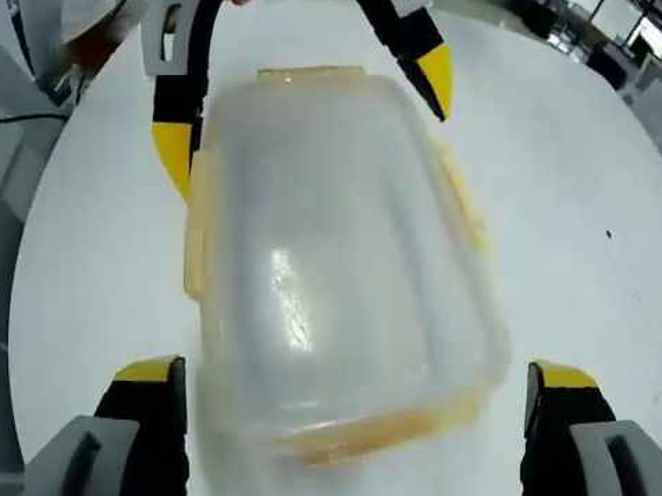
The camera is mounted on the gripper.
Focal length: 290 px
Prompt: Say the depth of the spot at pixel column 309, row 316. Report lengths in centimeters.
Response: 16.3 centimeters

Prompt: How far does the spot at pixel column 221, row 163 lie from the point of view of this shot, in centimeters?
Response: 20.1 centimeters

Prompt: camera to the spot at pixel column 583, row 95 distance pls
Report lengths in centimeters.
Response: 36.4 centimeters

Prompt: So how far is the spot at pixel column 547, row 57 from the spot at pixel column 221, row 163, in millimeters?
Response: 686 millimeters

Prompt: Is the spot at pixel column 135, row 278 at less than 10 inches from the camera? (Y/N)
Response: Y

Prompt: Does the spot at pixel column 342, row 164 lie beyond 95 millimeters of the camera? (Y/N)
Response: Y

